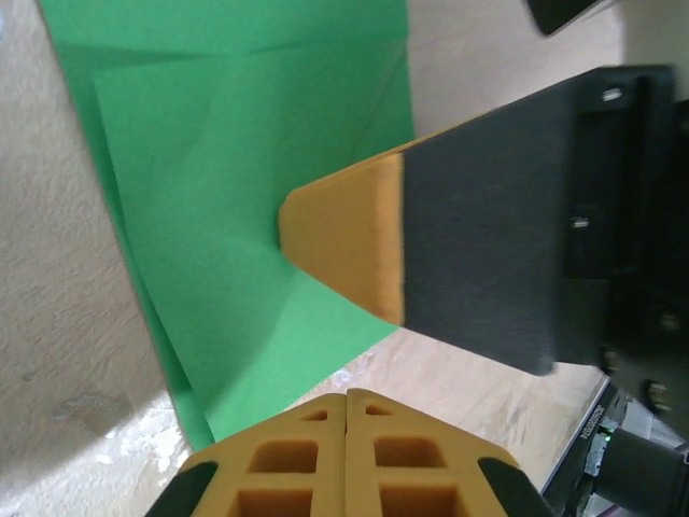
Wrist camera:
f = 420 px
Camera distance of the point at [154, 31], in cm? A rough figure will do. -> Approx. 8 cm.
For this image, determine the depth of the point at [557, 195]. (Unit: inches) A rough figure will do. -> Approx. 3 in.
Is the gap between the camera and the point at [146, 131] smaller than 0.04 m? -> No.
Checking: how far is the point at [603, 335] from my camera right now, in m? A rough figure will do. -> Approx. 0.09 m.
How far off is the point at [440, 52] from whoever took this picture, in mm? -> Approx. 146 mm.
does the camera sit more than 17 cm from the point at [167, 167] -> No.
